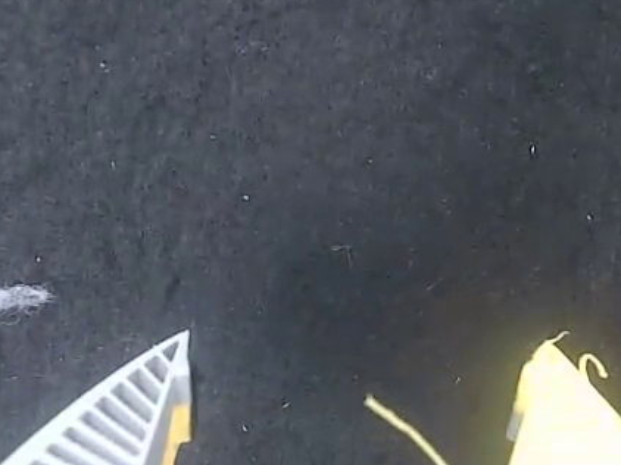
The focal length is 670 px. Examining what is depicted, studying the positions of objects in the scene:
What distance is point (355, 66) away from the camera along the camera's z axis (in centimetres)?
18.5

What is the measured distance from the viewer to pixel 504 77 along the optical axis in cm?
19.4

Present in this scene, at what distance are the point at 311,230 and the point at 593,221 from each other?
0.082m

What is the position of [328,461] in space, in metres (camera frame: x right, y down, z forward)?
(0.005, 0.063, 0.182)

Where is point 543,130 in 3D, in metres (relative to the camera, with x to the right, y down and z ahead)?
(0.066, -0.029, 0.196)

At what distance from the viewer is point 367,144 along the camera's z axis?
0.185m

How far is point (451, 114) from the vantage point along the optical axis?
0.190 meters

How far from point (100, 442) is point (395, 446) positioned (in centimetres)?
10.7

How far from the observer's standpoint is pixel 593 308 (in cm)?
19.7

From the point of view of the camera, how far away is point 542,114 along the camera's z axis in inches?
7.70

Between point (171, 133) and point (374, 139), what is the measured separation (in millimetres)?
55

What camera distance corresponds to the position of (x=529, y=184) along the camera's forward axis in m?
0.194

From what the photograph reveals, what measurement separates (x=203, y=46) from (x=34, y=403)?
0.337 ft

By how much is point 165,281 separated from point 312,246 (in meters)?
0.040

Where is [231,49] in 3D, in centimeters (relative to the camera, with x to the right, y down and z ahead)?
(-2.1, -4.9, 17.9)

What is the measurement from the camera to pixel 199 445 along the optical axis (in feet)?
0.576

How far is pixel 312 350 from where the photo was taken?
181 millimetres

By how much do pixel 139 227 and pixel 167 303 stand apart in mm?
21
